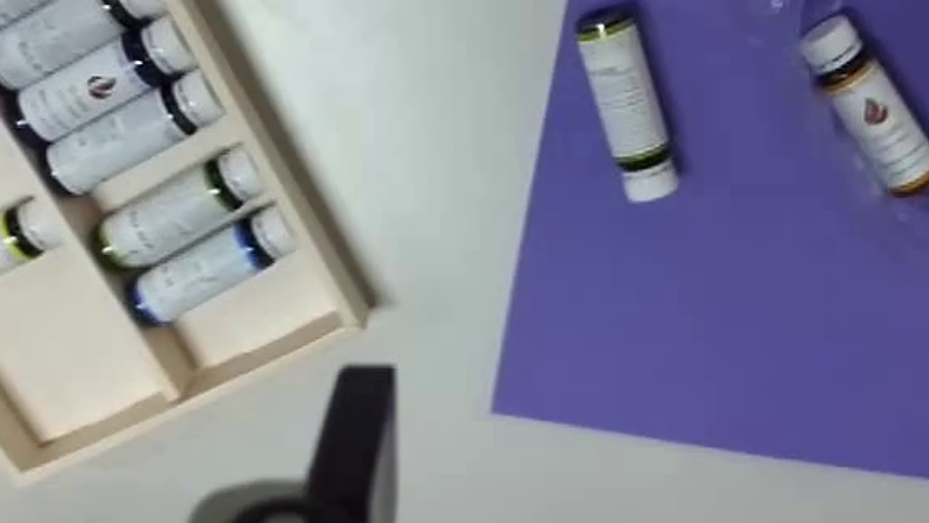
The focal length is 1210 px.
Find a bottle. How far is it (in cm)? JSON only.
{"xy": [255, 240], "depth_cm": 51.0}
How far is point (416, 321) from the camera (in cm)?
54.9
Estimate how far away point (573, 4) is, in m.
0.497
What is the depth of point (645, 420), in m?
0.565
